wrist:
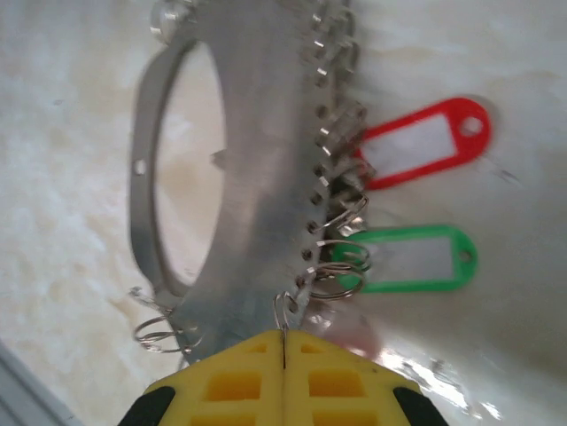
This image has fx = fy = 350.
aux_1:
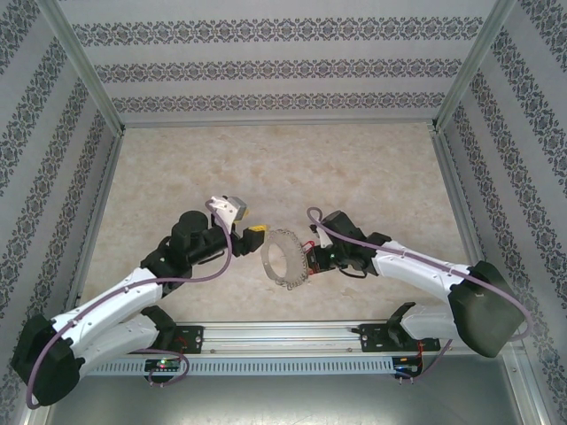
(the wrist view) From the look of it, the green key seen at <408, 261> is 4.9 in from the camera.
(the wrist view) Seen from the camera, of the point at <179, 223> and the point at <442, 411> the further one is the point at <179, 223>.
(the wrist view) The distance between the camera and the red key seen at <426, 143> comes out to 4.7 in.
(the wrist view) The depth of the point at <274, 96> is 5.0 in.
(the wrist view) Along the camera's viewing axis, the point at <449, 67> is 4.5 in out.
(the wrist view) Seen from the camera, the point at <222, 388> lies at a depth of 2.8 in.
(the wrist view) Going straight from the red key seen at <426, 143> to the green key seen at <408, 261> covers 1.6 in.
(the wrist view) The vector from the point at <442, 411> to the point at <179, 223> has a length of 5.3 in.
